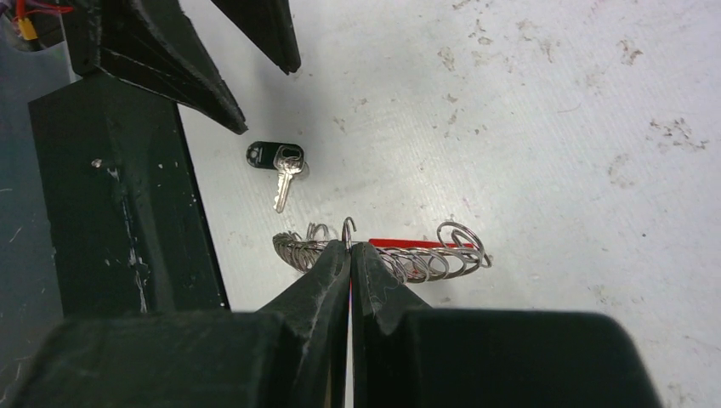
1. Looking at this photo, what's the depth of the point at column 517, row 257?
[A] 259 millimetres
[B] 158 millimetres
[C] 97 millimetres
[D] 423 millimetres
A
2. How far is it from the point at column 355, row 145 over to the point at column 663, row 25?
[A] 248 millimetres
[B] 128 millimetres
A
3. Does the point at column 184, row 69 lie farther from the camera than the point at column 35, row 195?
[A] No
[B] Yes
A
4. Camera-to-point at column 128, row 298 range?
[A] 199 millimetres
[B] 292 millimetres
B
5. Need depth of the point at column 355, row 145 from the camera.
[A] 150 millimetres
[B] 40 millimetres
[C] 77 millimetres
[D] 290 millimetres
D
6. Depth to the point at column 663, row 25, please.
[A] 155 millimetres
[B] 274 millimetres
B
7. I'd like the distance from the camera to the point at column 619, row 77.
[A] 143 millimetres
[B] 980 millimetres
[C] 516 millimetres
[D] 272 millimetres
D
